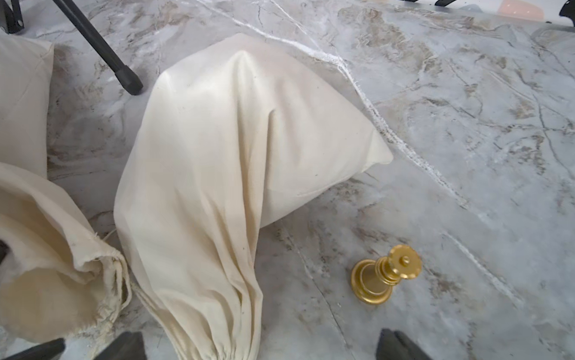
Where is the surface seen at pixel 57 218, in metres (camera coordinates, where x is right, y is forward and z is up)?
(-0.132, 0.154, -0.021)

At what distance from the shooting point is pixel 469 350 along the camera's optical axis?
21.6 cm

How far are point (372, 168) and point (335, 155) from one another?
0.283 feet

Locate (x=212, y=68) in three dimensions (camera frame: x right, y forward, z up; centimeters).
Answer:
(-4.3, 16.1, 5.9)

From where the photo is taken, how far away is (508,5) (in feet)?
1.363

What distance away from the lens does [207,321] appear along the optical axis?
0.601ft

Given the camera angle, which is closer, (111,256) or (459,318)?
(111,256)

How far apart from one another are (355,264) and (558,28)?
40.2 cm

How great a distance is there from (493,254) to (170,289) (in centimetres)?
25.1

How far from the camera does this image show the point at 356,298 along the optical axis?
225mm

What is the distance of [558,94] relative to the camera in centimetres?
33.5

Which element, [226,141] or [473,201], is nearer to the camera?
[226,141]

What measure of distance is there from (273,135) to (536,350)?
0.765ft

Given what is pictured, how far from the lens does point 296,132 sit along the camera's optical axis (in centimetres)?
18.3

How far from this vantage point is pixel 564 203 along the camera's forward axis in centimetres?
27.5

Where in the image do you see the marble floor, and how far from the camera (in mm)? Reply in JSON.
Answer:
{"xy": [504, 125], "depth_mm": 311}

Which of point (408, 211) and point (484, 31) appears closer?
point (408, 211)

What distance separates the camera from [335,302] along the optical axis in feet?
0.729
